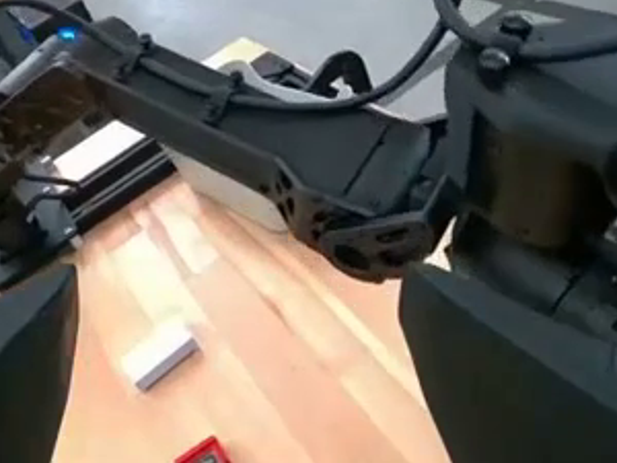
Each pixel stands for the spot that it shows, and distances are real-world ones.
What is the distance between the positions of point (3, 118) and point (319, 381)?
0.29 metres

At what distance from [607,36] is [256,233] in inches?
17.09

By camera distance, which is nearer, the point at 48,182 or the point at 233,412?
the point at 233,412

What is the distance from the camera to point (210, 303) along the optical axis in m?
0.60

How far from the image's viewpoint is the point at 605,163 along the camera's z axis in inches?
9.32

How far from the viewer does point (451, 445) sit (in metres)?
0.10

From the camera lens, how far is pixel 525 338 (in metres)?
0.08

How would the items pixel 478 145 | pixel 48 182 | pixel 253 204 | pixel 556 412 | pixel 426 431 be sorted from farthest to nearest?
pixel 48 182, pixel 253 204, pixel 426 431, pixel 478 145, pixel 556 412

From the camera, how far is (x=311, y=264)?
59.6 centimetres

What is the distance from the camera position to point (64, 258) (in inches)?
27.86

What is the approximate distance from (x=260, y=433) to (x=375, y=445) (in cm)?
8.4

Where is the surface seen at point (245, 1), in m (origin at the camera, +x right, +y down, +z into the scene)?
(-0.291, -1.062, 3.010)

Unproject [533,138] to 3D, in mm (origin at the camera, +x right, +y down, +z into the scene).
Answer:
(76, -33, 245)

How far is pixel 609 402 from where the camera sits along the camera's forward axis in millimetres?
71

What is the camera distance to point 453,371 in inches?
3.82

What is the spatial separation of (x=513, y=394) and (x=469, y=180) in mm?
204

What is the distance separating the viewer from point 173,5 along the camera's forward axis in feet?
10.65

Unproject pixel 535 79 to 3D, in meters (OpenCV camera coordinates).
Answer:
(0.077, -0.053, 0.245)

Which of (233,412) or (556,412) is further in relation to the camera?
(233,412)

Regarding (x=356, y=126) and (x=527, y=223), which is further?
(x=356, y=126)

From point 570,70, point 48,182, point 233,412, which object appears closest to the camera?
point 570,70

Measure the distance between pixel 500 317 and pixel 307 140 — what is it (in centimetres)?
24.5

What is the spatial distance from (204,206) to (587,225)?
47.5 cm
